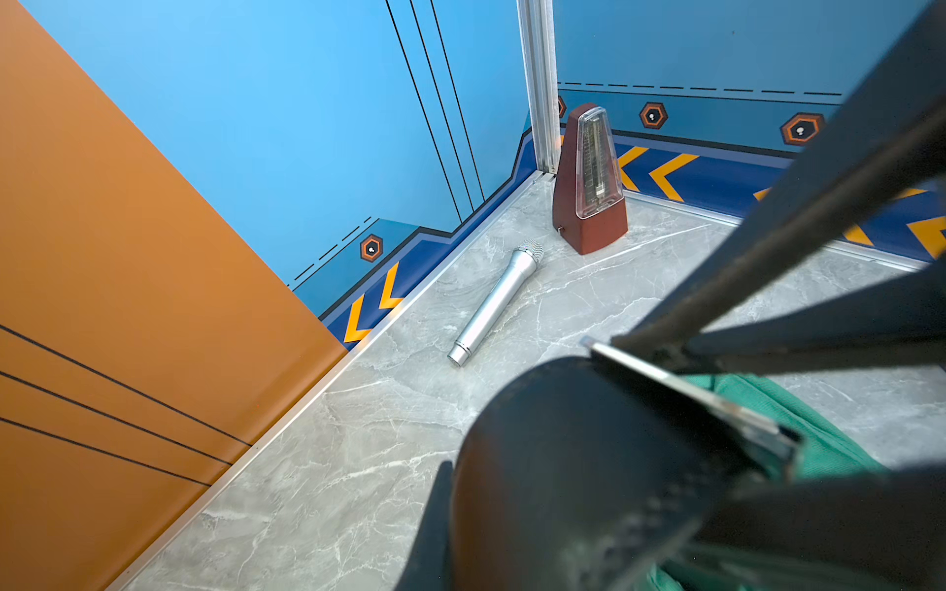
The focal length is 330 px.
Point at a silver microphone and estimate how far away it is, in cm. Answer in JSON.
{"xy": [527, 255], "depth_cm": 54.3}
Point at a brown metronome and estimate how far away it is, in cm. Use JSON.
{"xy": [589, 214], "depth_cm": 52.7}
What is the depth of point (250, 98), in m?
0.378
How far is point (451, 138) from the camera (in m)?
0.594
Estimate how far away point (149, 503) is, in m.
0.461
